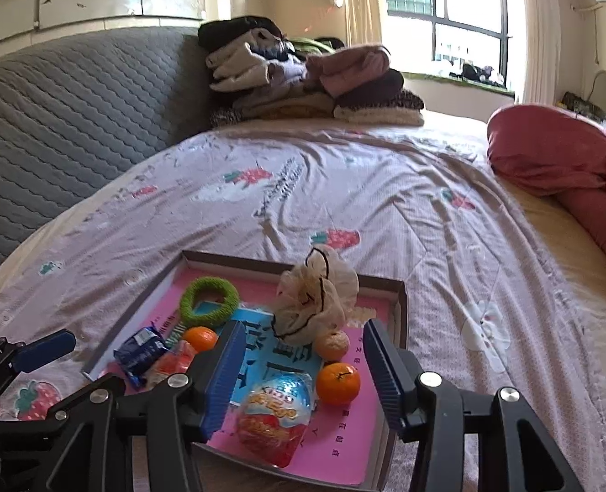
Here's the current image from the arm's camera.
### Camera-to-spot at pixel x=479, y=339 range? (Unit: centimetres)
about 24.3 centimetres

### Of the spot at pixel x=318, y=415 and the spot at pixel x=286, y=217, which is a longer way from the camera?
the spot at pixel x=286, y=217

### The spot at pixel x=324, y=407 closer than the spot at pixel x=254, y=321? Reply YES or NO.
YES

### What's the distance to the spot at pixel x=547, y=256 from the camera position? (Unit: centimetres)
about 34.3 centimetres

